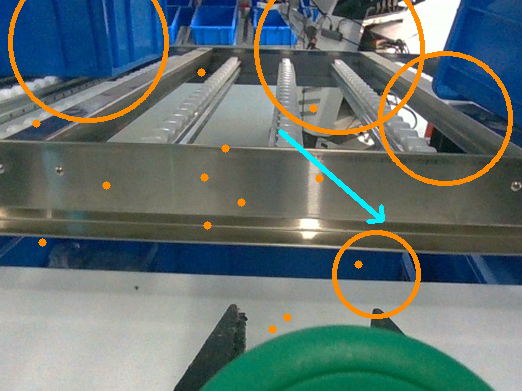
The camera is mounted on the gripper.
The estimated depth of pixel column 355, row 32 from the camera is sixty-nine inches.
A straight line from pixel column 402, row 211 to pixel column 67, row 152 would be twelve inches long.
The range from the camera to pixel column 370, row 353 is three inches.
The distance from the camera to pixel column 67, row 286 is eighteen inches.
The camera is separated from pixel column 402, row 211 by fifteen inches.
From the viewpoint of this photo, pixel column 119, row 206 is fifteen inches away.
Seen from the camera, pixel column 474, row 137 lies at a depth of nineteen inches.
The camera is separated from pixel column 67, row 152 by fifteen inches.
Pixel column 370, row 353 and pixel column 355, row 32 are seventy-two inches apart.
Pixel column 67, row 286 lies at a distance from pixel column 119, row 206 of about six inches.
